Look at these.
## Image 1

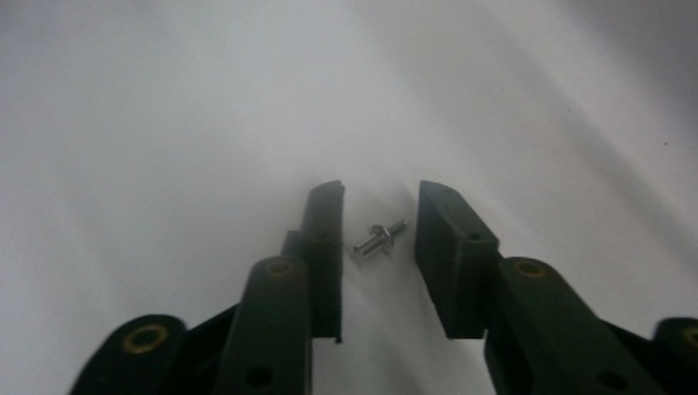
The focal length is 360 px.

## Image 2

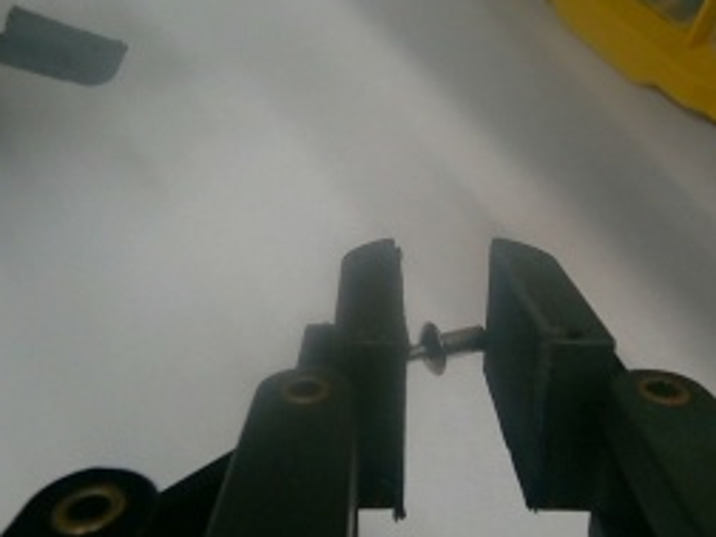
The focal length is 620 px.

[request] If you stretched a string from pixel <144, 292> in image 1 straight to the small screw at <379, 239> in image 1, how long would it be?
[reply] 7.4 cm
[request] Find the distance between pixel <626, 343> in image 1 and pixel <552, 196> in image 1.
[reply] 6.1 cm
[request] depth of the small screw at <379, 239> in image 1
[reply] 10.8 cm
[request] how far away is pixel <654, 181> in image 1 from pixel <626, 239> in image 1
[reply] 2.2 cm
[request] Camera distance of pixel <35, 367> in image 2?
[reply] 24.0 cm
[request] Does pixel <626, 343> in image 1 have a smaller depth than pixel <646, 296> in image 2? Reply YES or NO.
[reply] YES
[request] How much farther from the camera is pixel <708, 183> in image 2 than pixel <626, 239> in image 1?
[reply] 13.0 cm
